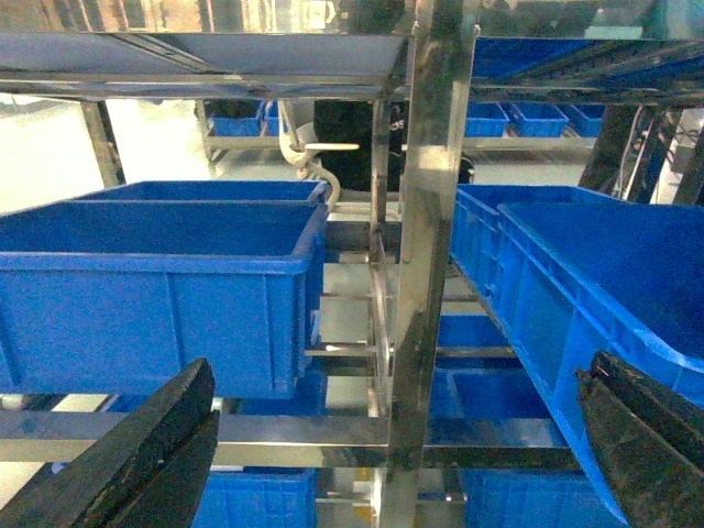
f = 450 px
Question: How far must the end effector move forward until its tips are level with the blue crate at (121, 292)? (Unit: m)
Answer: Approximately 0.32 m.

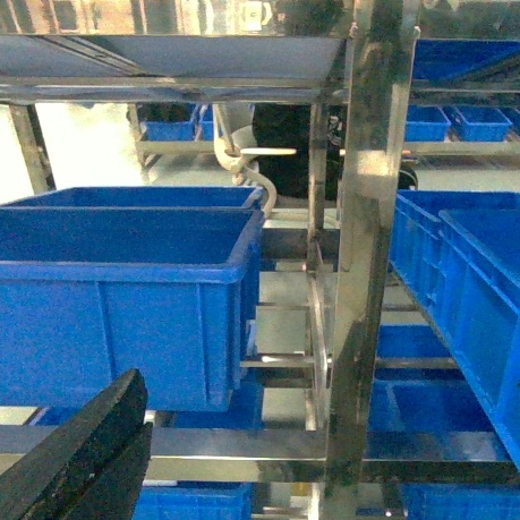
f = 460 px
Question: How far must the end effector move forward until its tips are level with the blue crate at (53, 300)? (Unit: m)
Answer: Approximately 0.32 m.

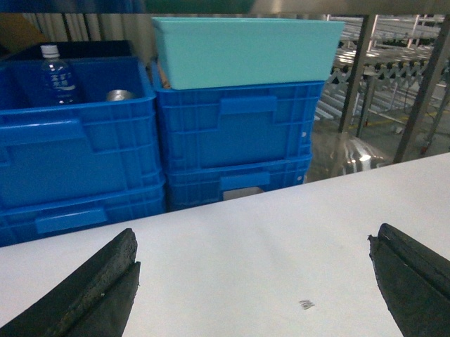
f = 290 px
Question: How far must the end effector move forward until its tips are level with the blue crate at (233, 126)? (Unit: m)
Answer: Approximately 0.43 m.

